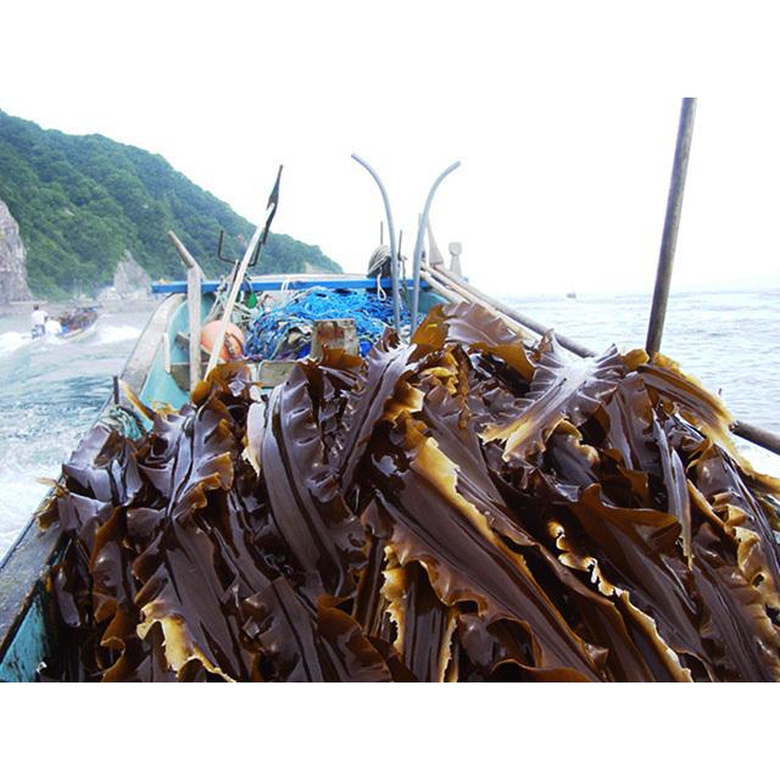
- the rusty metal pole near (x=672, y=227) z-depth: 3.05 meters
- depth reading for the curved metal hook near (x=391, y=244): 4.38 meters
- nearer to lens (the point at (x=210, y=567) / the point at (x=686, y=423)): the point at (x=210, y=567)
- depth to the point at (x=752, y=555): 2.18 meters
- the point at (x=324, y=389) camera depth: 2.38 meters
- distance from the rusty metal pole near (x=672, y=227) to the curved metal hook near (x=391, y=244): 1.70 meters
